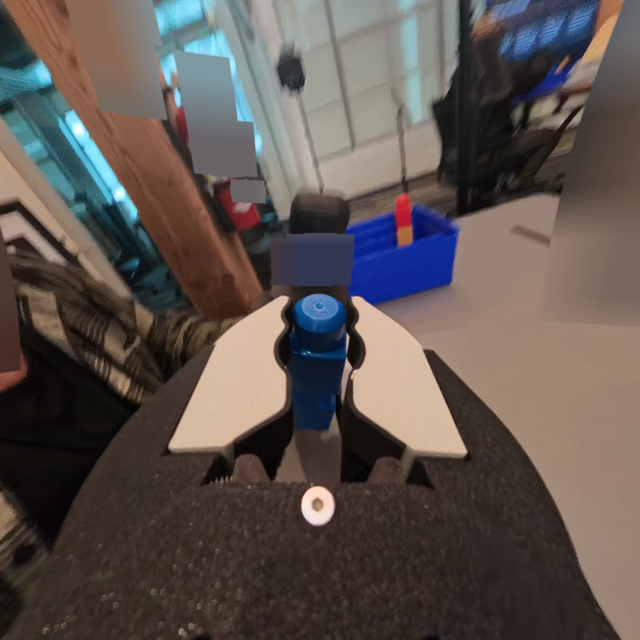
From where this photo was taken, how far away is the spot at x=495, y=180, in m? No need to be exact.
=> 2.2 metres
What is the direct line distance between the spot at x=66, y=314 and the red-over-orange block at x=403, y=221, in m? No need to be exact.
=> 0.6 metres
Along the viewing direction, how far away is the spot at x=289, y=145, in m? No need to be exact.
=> 4.3 metres
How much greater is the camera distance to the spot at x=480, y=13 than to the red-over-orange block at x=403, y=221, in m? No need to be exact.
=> 2.6 metres
